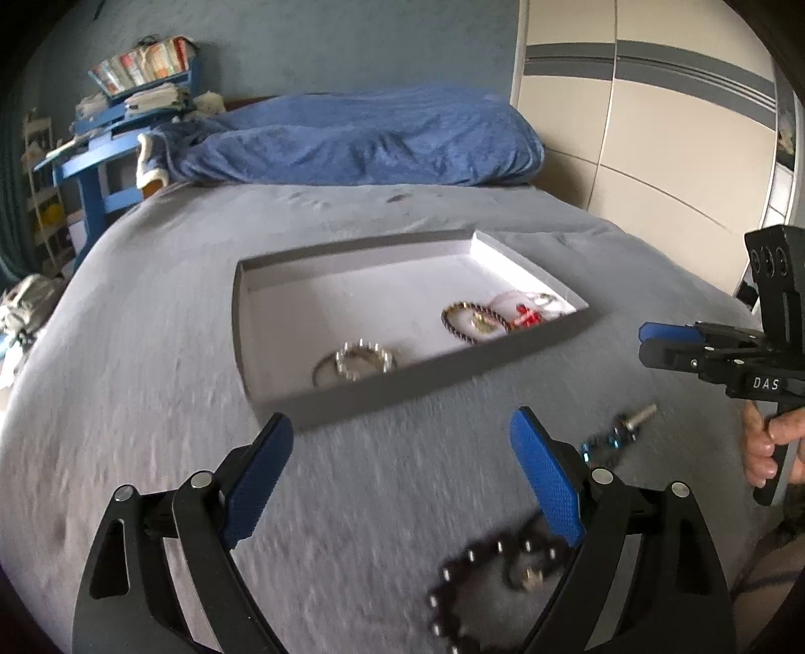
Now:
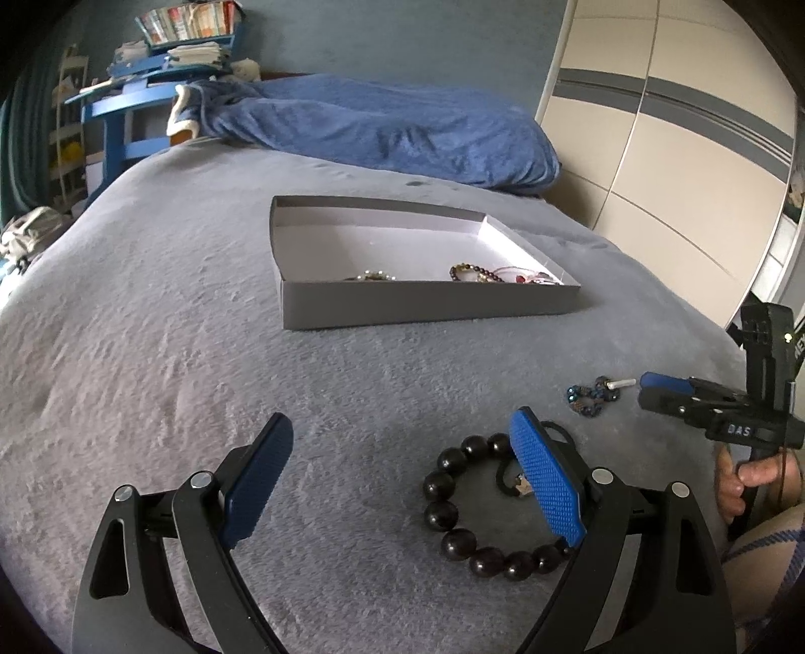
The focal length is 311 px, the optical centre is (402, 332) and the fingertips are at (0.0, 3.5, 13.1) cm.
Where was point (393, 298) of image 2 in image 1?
[374, 389]
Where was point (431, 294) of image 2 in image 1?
[419, 372]
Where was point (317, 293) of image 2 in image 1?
[286, 407]
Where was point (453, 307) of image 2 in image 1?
[445, 376]
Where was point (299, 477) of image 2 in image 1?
[303, 598]
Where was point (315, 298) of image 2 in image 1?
[287, 408]
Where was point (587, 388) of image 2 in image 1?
[603, 437]
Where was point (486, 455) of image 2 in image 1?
[490, 558]
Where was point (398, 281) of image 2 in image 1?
[379, 368]
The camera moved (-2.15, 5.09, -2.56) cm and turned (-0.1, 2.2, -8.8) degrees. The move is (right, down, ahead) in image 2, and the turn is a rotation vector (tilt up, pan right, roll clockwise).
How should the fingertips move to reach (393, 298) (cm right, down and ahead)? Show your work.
In image 1: (374, 389)
Lens distortion: small
Without the rotation = (374, 389) rotated by (0.1, -2.2, 8.8) degrees = (354, 383)
Disparity in y = 383 - 298 = 85 px
Pixels from centre = 383 - 332 = 51 px
Depth = (focal length × move down - pixels from centre × move ahead) / disparity = (311 × 5.09 - 51 × (-2.56)) / 85 = (1582.99 - (-130.56)) / 85 = 1713.55 / 85 = 20.2 cm
Right of the camera = (x - centre x) × depth / focal length = (393 - 402) × 20.2 / 311 = -0.6 cm
Down from the camera = (y - centre y) × depth / focal length = (298 - 332) × 20.2 / 311 = -2.2 cm
From the fingertips = (right, down, depth) - fingertips = (-0.6, -2.2, 20.2) - (0.0, 3.5, 13.1) = (-0.6, -5.7, 7.1) cm
Is that point where the fingertips would close? no
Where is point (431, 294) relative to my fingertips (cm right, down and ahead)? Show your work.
In image 1: (419, 372)
Lens distortion: small
Without the rotation = (419, 372) rotated by (0.1, -2.2, 8.8) degrees = (401, 373)
Disparity in y = 373 - 294 = 79 px
Pixels from centre = 373 - 332 = 41 px
Depth = (focal length × move down - pixels from centre × move ahead) / disparity = (311 × 5.09 - 41 × (-2.56)) / 79 = (1582.99 - (-104.96)) / 79 = 1687.95 / 79 = 21.4 cm
Right of the camera = (x - centre x) × depth / focal length = (431 - 402) × 21.4 / 311 = 2.0 cm
Down from the camera = (y - centre y) × depth / focal length = (294 - 332) × 21.4 / 311 = -2.6 cm
From the fingertips = (right, down, depth) - fingertips = (2.0, -2.6, 21.4) - (0.0, 3.5, 13.1) = (2.0, -6.1, 8.3) cm
Is that point where the fingertips would close? no
